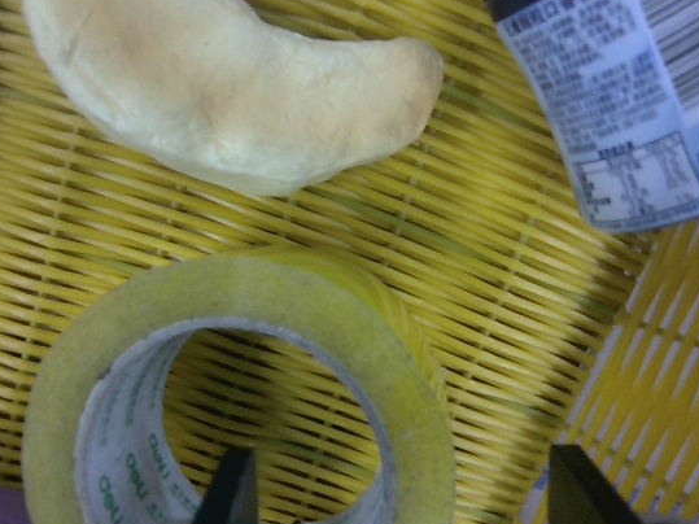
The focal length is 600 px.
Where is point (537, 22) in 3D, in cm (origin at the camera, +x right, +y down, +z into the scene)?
(4.2, -5.4, 13.4)

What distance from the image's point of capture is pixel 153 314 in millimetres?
148

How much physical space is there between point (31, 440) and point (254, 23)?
118mm

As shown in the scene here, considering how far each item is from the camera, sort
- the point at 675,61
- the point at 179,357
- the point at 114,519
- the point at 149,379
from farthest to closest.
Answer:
1. the point at 179,357
2. the point at 149,379
3. the point at 114,519
4. the point at 675,61

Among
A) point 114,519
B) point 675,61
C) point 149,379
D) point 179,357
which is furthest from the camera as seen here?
point 179,357

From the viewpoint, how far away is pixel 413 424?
14.1 centimetres

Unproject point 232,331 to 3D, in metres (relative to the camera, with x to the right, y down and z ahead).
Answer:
(-0.038, 0.023, 0.199)

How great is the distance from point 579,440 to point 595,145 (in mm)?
108

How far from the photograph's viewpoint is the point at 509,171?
18.4 cm

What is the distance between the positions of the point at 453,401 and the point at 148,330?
0.349 feet

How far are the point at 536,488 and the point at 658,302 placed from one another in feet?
0.26

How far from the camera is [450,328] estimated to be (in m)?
0.20

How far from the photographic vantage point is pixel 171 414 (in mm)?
209

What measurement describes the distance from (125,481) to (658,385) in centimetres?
15.9

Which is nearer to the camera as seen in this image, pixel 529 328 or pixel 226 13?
pixel 226 13

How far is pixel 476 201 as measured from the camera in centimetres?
18.8

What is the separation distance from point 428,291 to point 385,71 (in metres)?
0.07

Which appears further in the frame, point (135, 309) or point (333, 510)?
point (333, 510)

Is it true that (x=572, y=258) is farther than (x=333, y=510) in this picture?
No

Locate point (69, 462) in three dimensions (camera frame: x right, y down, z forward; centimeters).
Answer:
(-7.1, 5.1, 15.3)

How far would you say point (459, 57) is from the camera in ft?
0.57

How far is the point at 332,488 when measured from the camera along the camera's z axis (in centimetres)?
21.6

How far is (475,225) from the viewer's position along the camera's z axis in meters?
0.19
